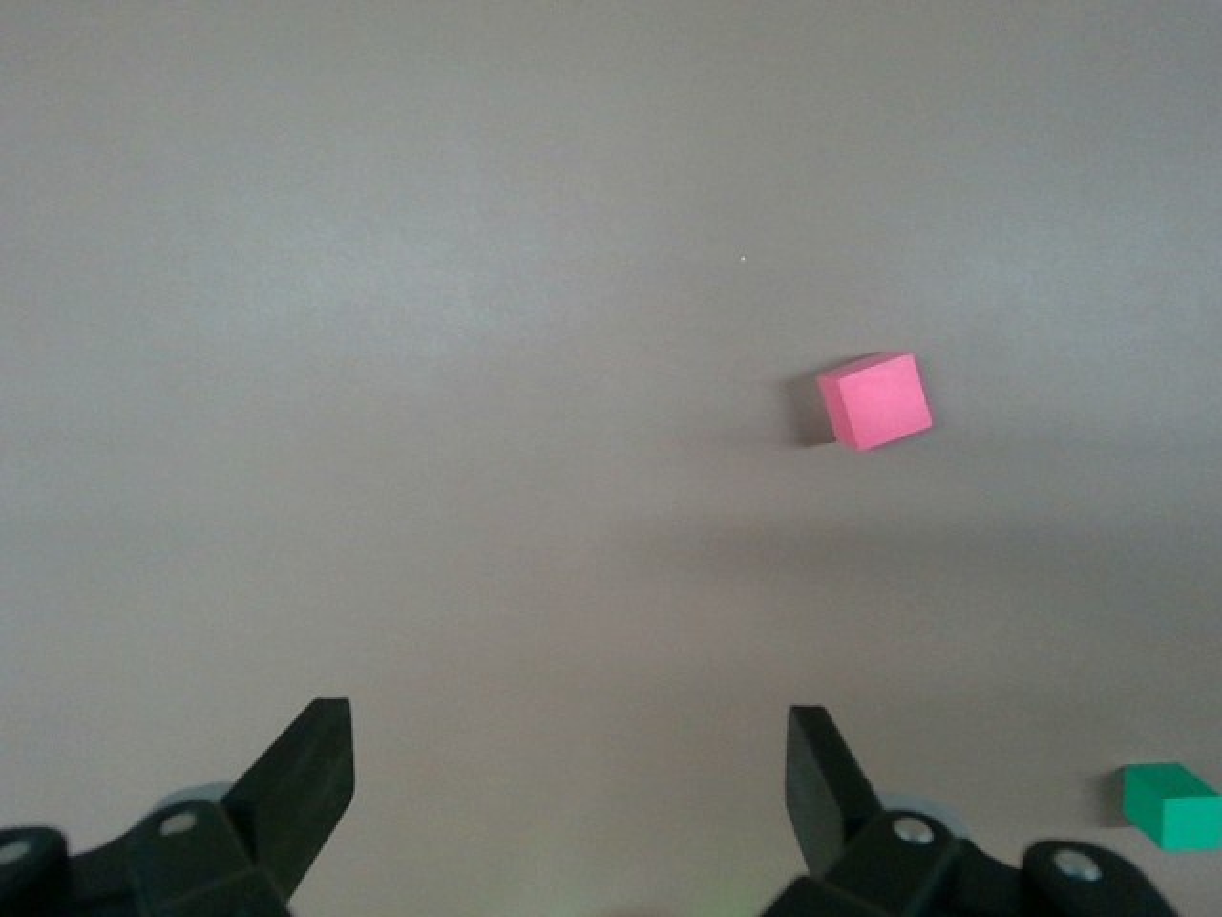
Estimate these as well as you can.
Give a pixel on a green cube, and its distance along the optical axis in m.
(x=1169, y=805), 0.624 m
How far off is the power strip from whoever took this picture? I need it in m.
This image doesn't seem to have a power strip in it.
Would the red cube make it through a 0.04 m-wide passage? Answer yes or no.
No
